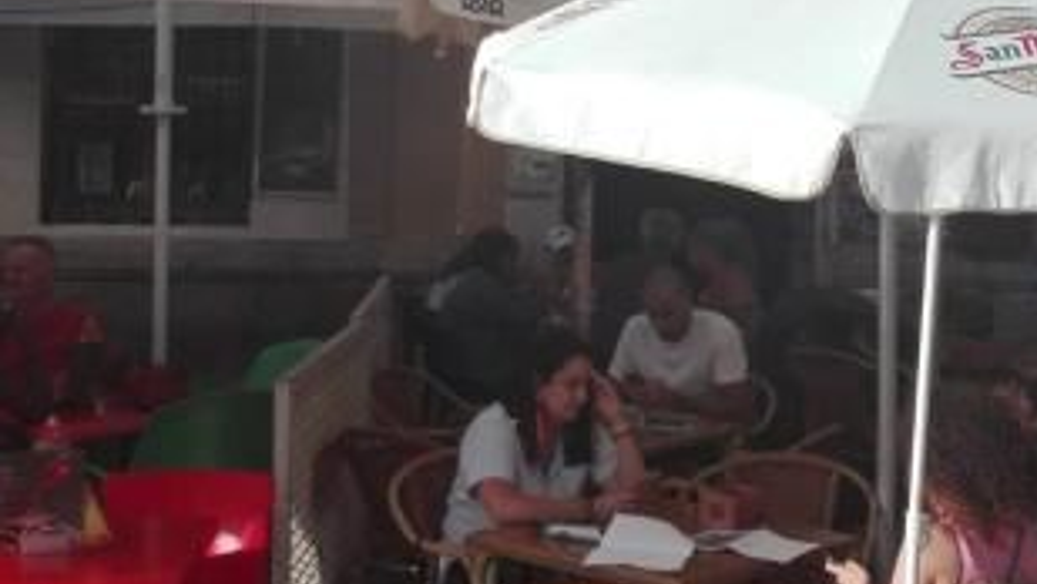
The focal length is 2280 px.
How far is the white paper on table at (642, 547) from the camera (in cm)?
537.1
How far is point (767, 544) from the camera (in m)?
5.605
